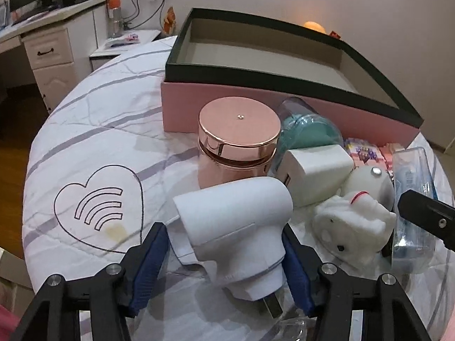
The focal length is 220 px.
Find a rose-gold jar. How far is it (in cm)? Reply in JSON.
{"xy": [238, 130], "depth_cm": 10.6}
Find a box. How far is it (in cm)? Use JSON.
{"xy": [223, 54], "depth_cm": 27.4}
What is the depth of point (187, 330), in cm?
8.6
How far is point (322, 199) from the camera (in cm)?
14.0
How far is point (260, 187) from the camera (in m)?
0.087
